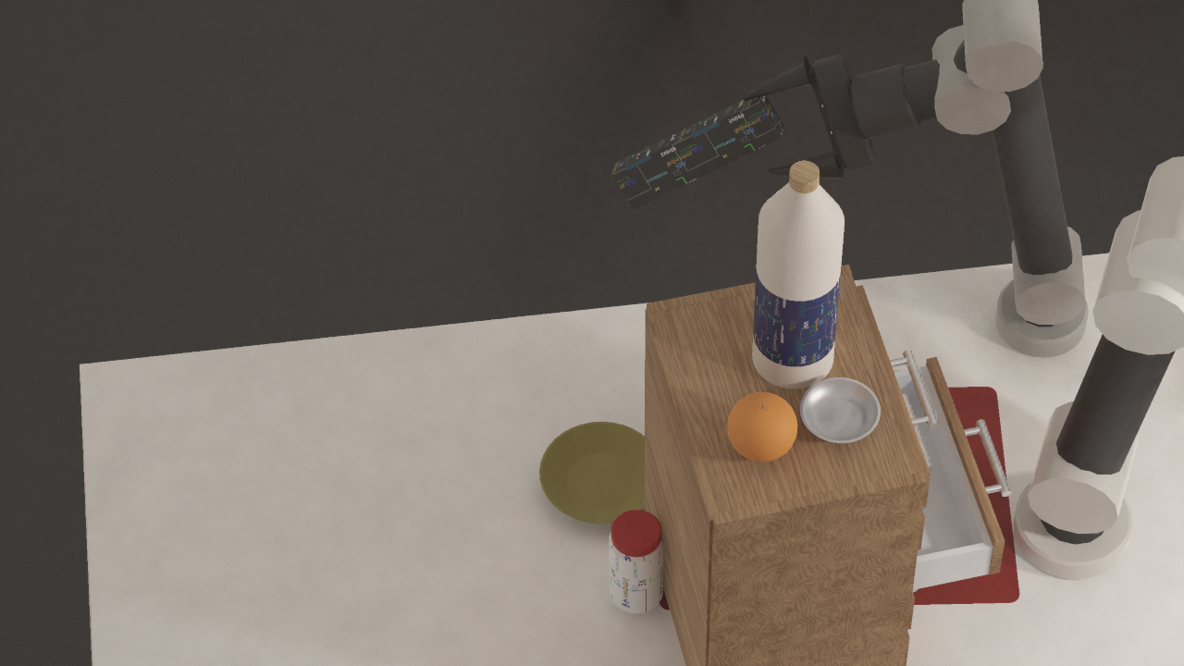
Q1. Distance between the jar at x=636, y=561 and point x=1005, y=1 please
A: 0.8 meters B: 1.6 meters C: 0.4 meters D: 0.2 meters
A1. A

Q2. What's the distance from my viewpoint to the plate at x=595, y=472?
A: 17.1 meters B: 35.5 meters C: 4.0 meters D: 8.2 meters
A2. C

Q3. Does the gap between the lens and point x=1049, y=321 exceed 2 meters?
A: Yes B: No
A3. A

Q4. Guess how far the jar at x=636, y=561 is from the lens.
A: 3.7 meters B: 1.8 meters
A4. A

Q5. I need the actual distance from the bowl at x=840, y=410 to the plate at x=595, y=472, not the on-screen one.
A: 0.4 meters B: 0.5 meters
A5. B

